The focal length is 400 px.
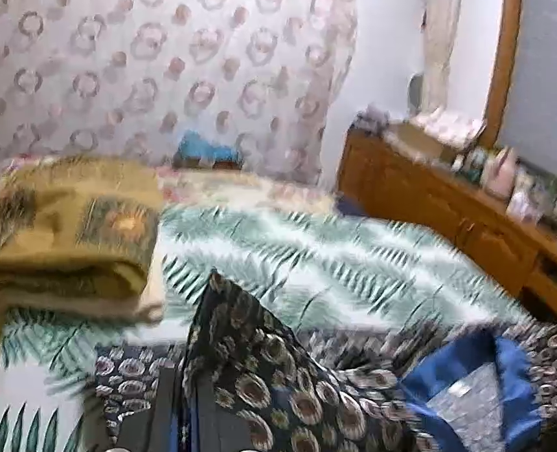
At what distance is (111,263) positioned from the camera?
0.948 ft

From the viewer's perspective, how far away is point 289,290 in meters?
0.399

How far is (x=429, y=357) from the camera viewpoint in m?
0.316

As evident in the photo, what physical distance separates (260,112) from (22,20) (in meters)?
1.426

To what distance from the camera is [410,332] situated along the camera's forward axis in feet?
1.128

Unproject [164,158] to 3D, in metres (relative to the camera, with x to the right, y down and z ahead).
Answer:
(-0.630, -0.391, 2.180)

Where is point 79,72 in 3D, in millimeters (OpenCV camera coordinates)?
(-983, -848, 1811)

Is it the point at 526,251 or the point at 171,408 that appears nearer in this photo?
the point at 171,408

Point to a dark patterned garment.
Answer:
(315, 405)

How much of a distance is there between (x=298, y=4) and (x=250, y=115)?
2.453ft

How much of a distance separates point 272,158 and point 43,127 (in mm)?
1325

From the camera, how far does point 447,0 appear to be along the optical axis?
2.017 metres

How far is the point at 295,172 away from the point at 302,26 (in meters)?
0.908

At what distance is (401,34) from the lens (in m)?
2.371

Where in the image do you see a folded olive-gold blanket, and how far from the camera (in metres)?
(68, 230), 0.327 metres

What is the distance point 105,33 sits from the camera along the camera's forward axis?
1.786 metres

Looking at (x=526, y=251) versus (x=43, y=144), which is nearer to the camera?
(x=526, y=251)

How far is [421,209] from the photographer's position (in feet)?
6.356

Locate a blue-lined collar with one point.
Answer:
(477, 399)

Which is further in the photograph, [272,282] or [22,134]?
[22,134]
